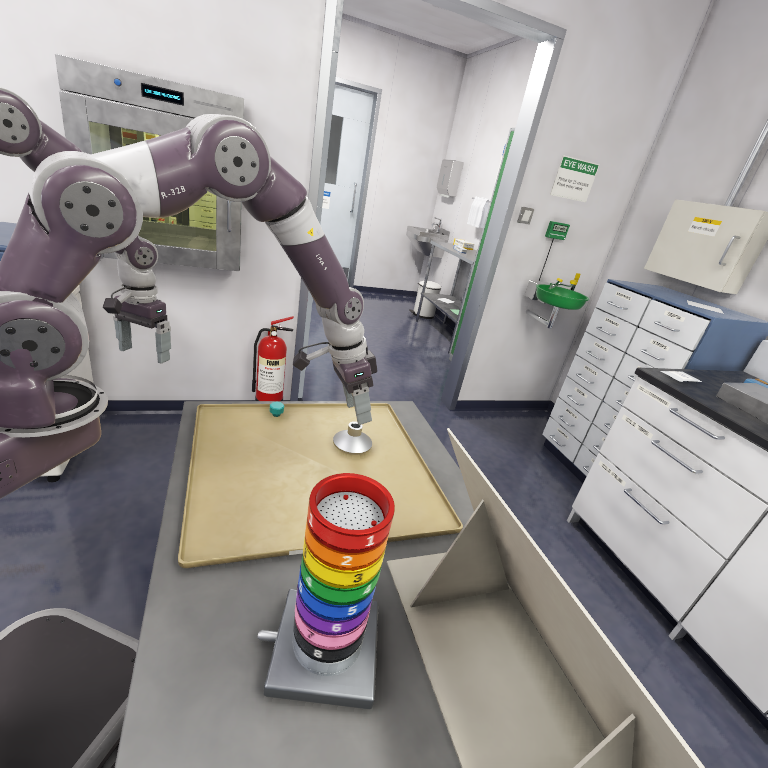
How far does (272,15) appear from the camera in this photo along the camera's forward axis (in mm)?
1645

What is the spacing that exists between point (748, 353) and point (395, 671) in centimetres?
220.4

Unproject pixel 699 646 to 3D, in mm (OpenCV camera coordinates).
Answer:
(1169, 973, 1551)

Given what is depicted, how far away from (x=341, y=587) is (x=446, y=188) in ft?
15.448

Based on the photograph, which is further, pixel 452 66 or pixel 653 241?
pixel 452 66

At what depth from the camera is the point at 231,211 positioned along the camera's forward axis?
5.705 ft

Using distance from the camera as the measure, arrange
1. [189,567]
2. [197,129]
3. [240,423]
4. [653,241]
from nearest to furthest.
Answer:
1. [197,129]
2. [189,567]
3. [240,423]
4. [653,241]

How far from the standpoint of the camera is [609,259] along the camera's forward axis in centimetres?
268.9

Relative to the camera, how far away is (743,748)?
1291 millimetres

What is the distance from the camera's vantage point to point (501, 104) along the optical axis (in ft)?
12.462

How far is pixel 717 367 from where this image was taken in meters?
1.892

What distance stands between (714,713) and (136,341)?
273.7 cm

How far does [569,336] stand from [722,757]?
2.219m

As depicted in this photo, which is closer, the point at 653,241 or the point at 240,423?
the point at 240,423

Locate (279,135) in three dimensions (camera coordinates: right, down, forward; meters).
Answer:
(-0.460, -1.094, 1.842)

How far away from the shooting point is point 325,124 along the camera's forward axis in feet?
6.526

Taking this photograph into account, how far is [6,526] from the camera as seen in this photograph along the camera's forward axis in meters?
1.513

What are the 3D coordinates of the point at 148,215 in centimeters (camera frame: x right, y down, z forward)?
(-26.7, -19.1, 47.4)

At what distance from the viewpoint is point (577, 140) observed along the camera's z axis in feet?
7.402

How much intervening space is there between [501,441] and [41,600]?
2.279 metres

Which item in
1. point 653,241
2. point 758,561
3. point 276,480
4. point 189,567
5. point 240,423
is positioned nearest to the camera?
point 189,567

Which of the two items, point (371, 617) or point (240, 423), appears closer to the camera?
point (371, 617)

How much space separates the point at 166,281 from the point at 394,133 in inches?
139.55
